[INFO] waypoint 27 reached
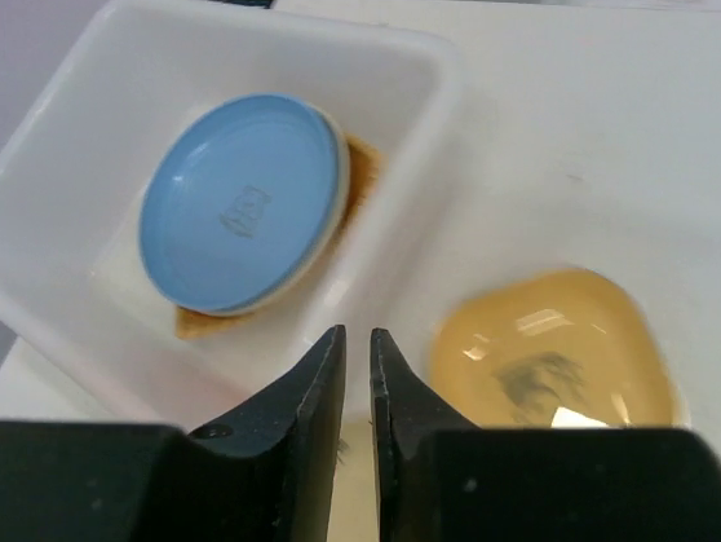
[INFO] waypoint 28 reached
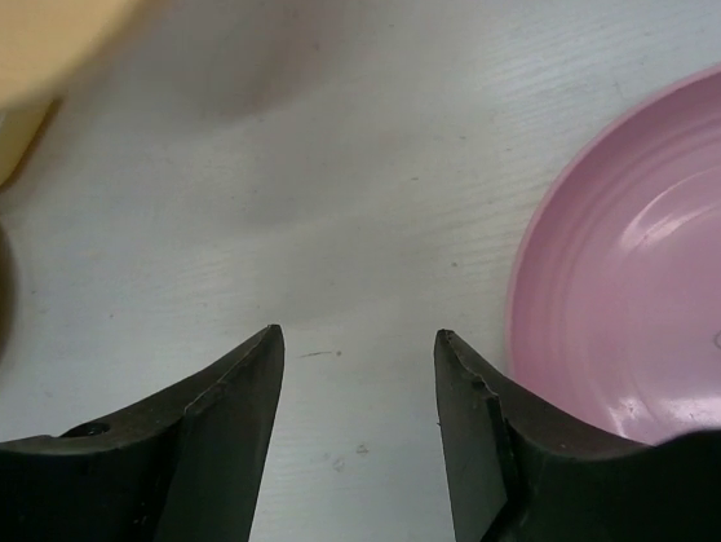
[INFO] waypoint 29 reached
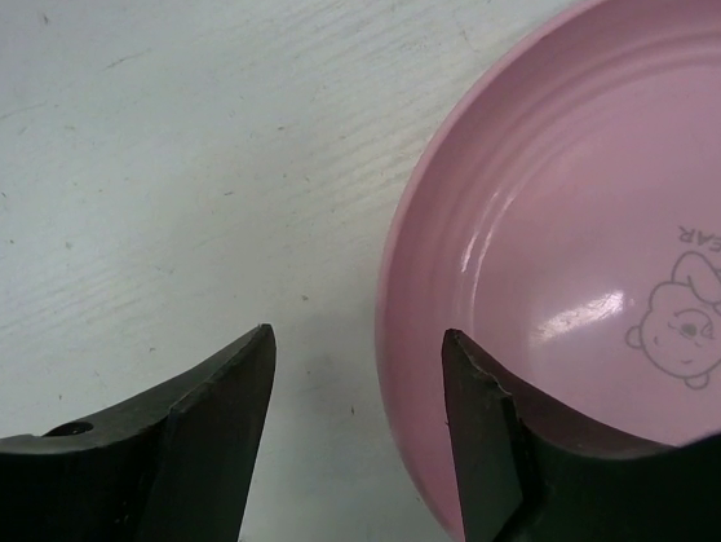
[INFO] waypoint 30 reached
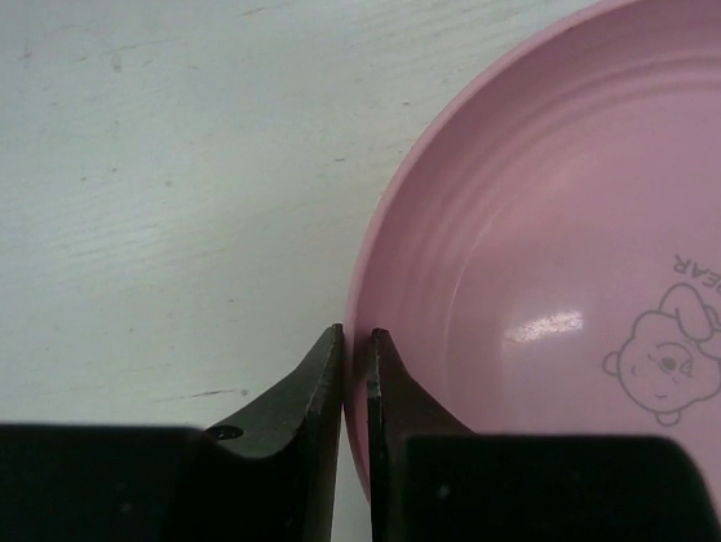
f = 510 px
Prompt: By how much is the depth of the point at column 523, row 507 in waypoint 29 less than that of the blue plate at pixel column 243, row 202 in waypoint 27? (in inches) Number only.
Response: 14

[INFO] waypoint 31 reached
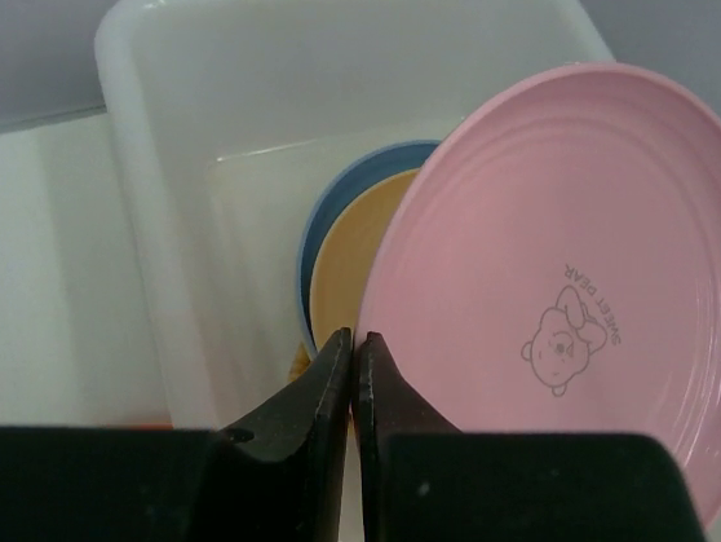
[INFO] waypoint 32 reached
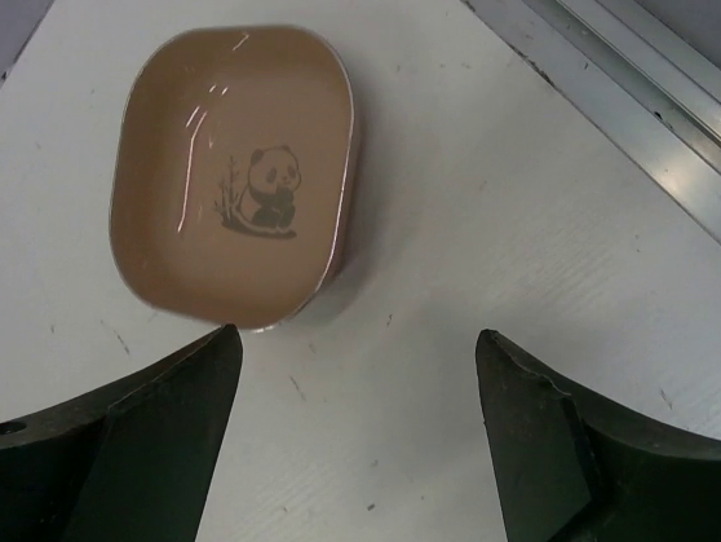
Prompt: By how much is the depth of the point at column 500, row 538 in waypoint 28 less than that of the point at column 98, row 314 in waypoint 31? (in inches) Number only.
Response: 10

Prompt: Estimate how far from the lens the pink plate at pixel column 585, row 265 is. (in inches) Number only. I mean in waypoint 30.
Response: 6

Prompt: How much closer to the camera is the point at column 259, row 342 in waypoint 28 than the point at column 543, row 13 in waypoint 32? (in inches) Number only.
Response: 4

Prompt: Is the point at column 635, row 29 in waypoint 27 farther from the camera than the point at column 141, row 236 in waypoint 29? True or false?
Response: true

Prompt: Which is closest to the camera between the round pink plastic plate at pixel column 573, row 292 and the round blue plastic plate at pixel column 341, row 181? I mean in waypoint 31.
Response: round pink plastic plate

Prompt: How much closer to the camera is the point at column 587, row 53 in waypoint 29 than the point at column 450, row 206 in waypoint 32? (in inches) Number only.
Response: 4

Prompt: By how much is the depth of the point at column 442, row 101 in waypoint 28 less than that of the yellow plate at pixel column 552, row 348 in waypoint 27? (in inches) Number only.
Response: 4

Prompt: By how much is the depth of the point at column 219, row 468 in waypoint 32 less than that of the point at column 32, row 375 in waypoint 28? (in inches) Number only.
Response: 2

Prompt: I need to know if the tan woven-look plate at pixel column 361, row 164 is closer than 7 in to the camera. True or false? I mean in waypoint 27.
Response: false

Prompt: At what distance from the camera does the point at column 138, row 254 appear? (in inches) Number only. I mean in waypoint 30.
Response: 8

